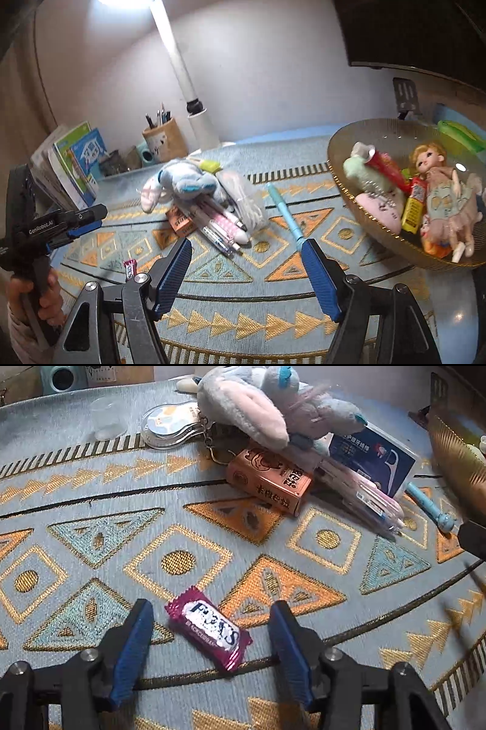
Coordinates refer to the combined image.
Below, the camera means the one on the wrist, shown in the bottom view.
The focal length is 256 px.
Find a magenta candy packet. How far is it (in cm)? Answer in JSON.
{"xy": [209, 633], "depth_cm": 10.4}
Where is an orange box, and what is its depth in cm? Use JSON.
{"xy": [271, 482], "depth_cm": 15.8}
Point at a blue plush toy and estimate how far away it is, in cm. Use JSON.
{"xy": [259, 407], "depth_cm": 12.4}
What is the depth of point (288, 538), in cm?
15.0
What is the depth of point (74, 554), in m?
0.135
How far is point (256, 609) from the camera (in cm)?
12.2
